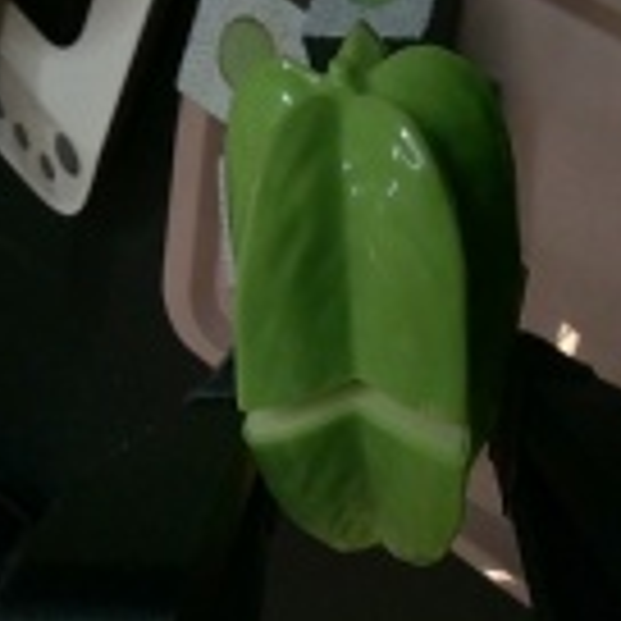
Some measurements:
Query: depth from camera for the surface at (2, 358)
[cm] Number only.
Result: 37.5
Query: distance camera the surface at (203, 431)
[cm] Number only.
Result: 10.3
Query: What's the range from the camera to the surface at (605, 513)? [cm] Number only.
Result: 8.7
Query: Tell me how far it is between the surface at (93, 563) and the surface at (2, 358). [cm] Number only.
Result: 32.8
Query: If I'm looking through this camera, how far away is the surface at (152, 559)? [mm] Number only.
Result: 77
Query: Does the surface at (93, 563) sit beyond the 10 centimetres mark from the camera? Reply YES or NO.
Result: NO
